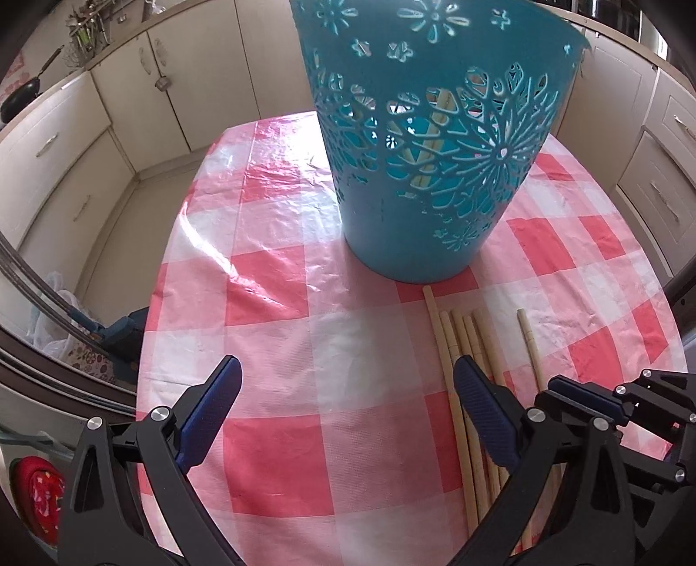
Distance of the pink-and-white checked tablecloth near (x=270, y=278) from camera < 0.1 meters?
no
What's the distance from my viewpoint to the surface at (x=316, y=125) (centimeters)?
28.3 centimeters
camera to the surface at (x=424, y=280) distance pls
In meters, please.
0.161 meters
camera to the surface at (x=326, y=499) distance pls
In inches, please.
4.0 inches
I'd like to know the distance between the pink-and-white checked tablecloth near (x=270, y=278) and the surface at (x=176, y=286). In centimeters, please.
7.5 centimeters
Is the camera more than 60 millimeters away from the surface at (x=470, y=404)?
yes
